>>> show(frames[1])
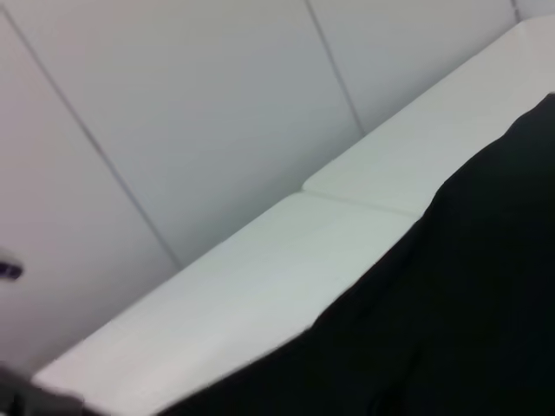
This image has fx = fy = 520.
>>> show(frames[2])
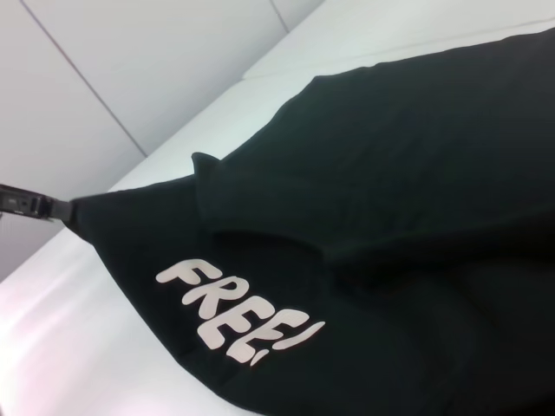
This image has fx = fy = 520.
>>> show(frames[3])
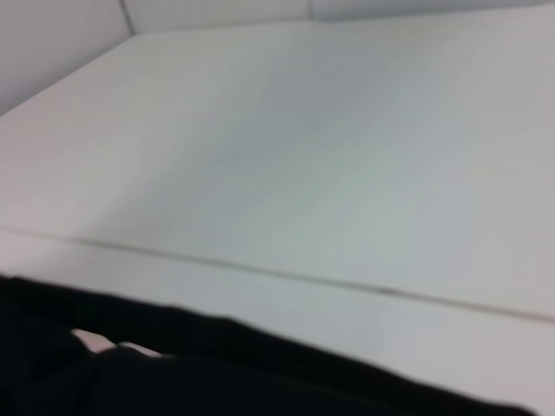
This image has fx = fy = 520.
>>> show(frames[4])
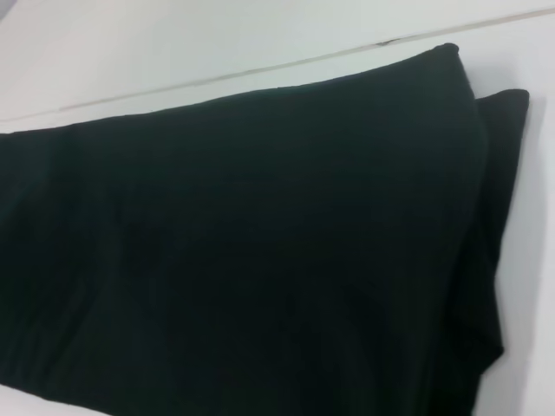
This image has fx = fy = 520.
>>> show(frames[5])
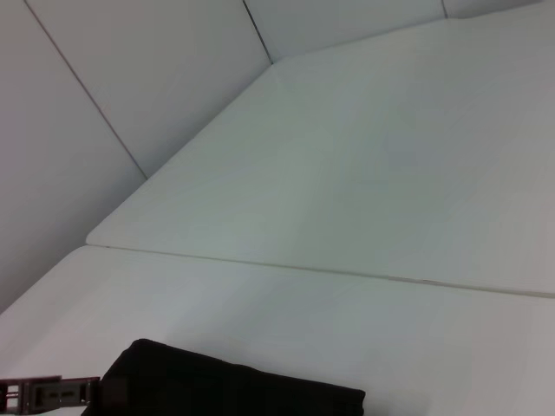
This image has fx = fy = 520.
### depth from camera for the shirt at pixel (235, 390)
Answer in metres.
Estimated at 0.407 meters.

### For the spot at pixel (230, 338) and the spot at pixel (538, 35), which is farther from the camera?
My answer is the spot at pixel (538, 35).

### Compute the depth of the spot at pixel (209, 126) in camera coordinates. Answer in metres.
Depth: 1.024 meters.

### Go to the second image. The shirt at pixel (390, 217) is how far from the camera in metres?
Close to 0.385 meters.

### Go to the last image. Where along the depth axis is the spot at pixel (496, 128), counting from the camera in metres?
The spot at pixel (496, 128) sits about 0.575 meters away.

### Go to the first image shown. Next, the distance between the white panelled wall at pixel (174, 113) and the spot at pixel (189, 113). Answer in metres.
roughly 0.022 meters

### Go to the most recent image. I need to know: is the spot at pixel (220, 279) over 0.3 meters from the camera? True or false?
True.

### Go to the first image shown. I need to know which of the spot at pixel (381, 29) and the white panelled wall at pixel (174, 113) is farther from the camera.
The spot at pixel (381, 29) is the farther one.

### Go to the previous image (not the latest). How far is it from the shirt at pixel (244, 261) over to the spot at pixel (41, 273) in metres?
It comes to 0.175 meters.

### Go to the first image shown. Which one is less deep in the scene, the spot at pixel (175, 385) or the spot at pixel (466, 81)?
That's the spot at pixel (175, 385).

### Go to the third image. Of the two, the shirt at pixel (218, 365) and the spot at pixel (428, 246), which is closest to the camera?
Closer: the shirt at pixel (218, 365)

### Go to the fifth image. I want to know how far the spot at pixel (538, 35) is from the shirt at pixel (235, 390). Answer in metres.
They're about 0.611 meters apart.

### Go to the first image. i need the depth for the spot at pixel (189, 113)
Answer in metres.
Approximately 0.784 meters.

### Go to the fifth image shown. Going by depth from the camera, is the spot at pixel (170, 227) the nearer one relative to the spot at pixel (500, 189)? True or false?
False.

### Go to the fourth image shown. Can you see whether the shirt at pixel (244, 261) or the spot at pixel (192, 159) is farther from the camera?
The spot at pixel (192, 159) is more distant.

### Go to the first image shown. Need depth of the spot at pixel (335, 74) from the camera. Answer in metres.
Maybe 0.875 meters.

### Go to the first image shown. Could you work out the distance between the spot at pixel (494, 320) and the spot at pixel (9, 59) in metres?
Somewhere around 0.636 meters.

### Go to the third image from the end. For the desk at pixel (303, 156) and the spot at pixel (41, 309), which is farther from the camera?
The desk at pixel (303, 156) is more distant.

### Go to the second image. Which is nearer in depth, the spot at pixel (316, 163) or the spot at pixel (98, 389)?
Looks like the spot at pixel (98, 389).

